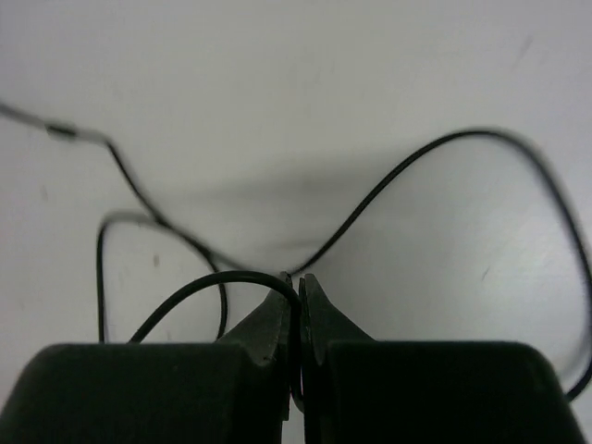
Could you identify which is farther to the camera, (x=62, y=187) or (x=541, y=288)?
(x=62, y=187)

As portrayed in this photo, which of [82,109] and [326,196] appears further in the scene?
[82,109]

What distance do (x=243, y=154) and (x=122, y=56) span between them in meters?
0.11

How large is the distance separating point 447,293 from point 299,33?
150mm

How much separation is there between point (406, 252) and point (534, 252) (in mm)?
53

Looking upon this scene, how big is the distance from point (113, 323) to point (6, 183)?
13.8 cm

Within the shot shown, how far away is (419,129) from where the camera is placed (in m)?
0.17

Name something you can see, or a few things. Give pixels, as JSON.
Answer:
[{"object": "cable", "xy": [403, 166]}]

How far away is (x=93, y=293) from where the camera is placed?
23.8 cm

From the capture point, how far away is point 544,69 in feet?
0.50

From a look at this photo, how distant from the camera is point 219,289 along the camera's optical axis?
205 mm

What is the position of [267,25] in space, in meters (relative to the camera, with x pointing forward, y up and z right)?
(0.195, 0.107, -0.018)

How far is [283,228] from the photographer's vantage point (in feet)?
0.63

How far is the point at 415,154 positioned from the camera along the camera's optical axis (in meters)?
0.17

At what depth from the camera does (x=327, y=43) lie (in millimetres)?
184

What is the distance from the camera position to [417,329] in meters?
0.17

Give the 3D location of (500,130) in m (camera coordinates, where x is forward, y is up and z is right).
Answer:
(0.158, 0.041, 0.088)

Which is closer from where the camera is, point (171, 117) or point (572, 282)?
point (572, 282)
